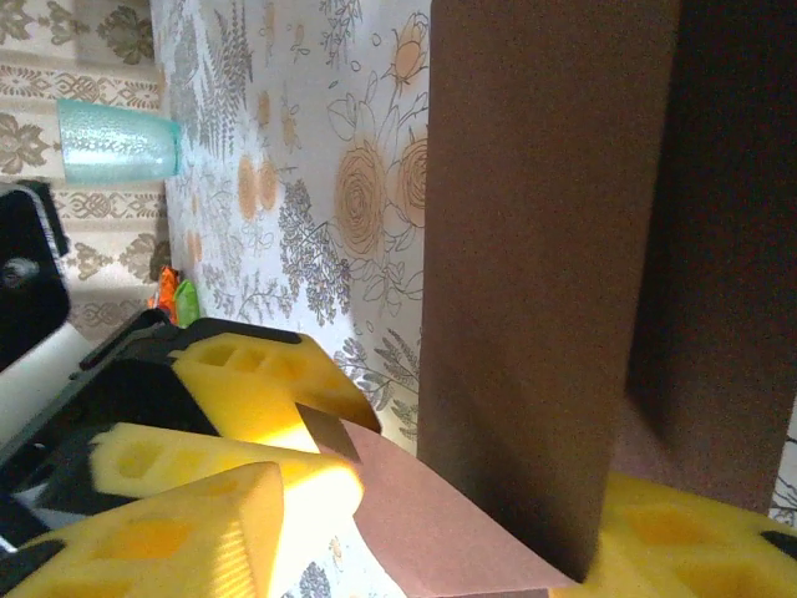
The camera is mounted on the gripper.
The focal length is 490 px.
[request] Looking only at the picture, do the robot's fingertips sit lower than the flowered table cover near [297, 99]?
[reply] Yes.
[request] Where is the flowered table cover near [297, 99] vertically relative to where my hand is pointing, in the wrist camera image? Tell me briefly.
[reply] Looks like 61 millimeters up.
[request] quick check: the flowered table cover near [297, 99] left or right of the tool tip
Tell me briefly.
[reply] Easy: left.
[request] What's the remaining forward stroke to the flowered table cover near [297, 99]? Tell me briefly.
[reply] About 169 millimeters, forward only.
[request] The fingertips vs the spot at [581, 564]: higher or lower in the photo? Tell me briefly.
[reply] The fingertips are higher in the photo.
